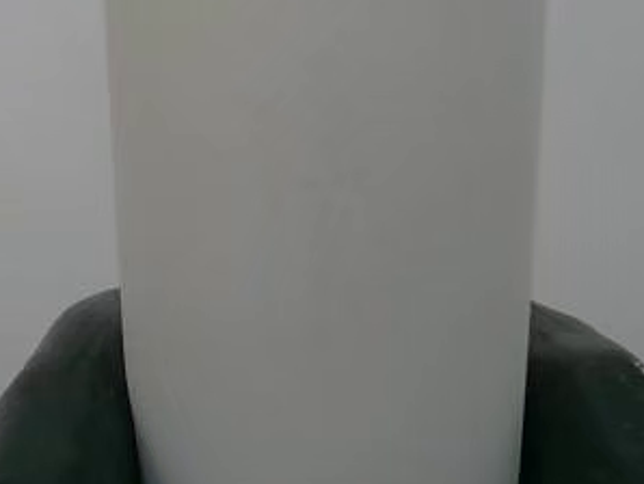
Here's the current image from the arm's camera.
In this photo, does point (x=193, y=14) lie less than 0.04m from the point the shot was taken from? Yes or no?

no

How far off is point (x=491, y=126) from whoever took this picture, in metres? No need to be exact. Digits only.

0.06

What's the distance to point (x=227, y=441) from the camera position, in metres? No need to be exact. Digits only.

0.06

Let me know the depth of point (x=96, y=383). Use metres. No need to be exact. Digits only.

0.07

Depth of point (x=303, y=145) from the viewer, in metres? No need to be exact. Digits only.

0.06

Estimate how far from the lens point (x=310, y=214) is. Use metres. No need to be exact. Digits only.

0.06

If I'm looking through this camera, how far away is point (x=571, y=387), in metres? No need to be exact. Digits only.

0.07

